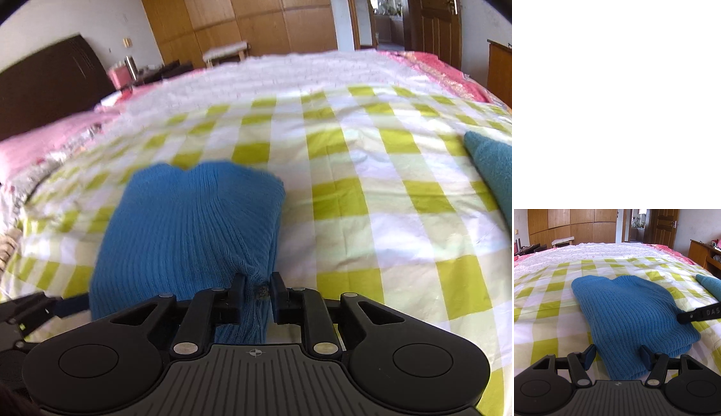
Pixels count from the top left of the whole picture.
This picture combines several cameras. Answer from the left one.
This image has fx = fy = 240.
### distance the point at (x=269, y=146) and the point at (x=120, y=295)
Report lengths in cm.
27.7cm

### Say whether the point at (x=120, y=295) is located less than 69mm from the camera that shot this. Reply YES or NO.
NO

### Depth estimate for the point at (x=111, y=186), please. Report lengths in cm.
37.9cm

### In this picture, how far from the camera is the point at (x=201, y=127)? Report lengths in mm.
447mm

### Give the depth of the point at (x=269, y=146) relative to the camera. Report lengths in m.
0.342m

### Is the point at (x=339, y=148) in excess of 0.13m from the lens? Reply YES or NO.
YES

